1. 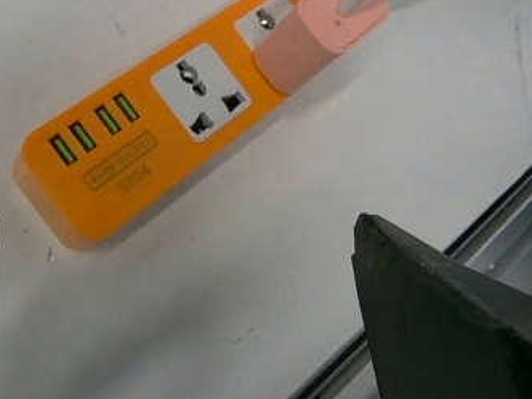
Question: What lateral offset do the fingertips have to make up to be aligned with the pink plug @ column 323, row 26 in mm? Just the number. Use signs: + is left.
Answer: -53

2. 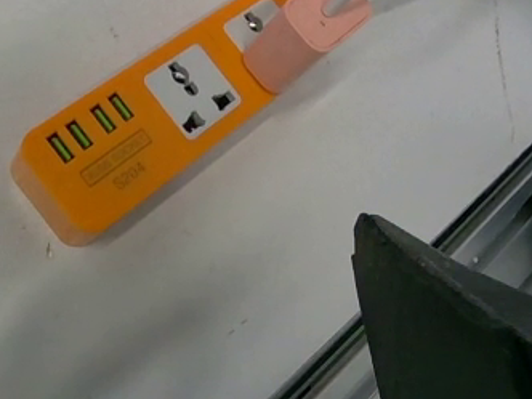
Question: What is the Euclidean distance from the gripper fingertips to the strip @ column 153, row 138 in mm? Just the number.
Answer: 116

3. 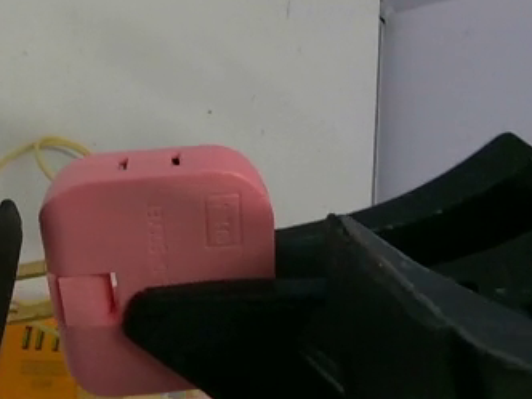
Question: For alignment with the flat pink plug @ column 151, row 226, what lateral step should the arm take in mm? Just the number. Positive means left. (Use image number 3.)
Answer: 5

